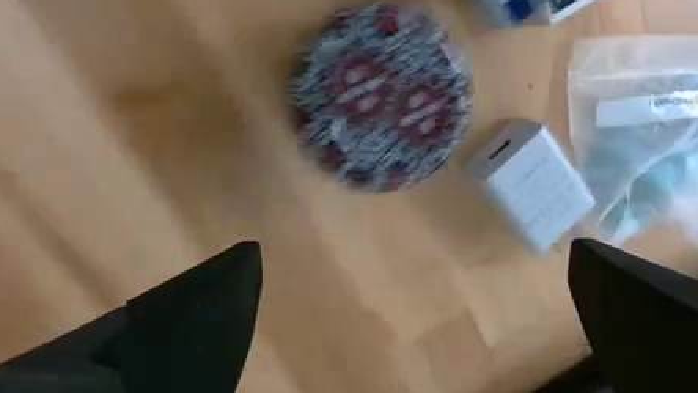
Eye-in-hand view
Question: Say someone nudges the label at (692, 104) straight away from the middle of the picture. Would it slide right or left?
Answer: right

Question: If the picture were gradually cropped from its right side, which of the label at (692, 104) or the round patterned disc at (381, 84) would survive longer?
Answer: the round patterned disc

